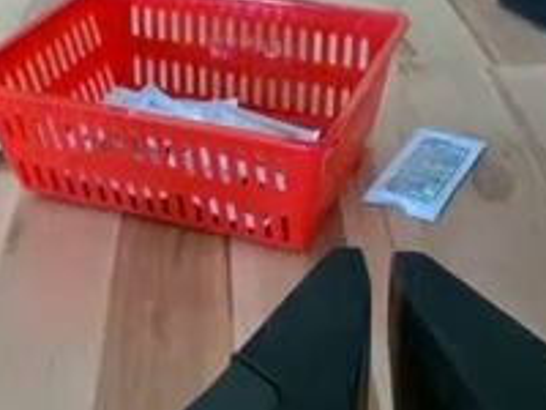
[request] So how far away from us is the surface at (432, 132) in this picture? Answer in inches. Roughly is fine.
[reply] 16 inches
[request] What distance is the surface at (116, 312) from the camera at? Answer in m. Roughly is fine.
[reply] 0.32 meters
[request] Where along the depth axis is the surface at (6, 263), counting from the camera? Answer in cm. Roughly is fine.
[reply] 34 centimeters
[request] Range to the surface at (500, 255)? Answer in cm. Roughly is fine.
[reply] 33 centimeters
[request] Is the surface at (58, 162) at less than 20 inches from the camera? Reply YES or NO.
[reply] YES
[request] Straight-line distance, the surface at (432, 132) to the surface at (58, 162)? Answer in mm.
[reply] 168 millimeters
